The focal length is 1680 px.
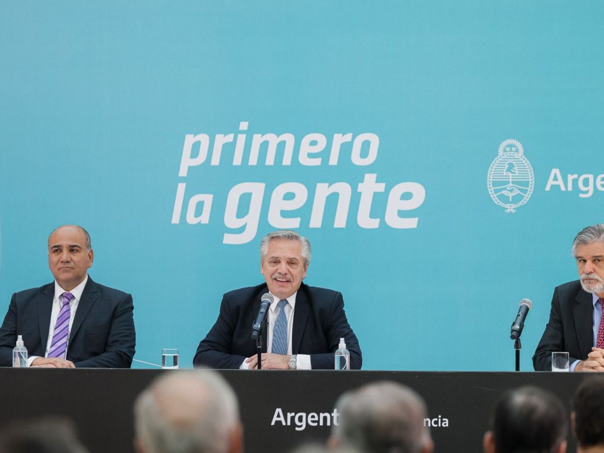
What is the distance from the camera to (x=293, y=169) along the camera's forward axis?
10.1 meters

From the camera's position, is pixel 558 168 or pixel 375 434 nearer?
pixel 375 434

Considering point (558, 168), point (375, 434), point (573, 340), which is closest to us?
point (375, 434)

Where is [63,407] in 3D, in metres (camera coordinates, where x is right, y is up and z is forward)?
(-0.93, -0.70, 6.55)

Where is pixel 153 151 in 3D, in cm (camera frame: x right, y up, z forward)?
(-90, 45, 1015)

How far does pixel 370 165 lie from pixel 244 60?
3.32ft

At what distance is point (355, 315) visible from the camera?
10053 mm

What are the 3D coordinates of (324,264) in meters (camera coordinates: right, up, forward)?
(0.14, -0.23, 10.05)

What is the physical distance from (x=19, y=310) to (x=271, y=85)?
229cm

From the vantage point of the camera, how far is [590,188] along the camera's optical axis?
9882 millimetres

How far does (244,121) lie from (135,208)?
84 cm

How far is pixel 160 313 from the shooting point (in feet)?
33.4

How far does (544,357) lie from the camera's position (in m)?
8.24

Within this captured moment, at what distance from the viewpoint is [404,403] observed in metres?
3.06

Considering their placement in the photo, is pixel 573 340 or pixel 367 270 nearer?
pixel 573 340

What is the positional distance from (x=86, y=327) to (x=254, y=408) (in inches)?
86.0

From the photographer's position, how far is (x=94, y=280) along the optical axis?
1009 cm

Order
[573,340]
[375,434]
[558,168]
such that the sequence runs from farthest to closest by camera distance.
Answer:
[558,168] > [573,340] > [375,434]

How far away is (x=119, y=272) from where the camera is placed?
33.4ft

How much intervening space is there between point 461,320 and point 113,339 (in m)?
2.40

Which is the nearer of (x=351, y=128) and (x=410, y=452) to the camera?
(x=410, y=452)

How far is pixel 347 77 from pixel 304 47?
0.32m

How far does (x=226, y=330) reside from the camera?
878cm
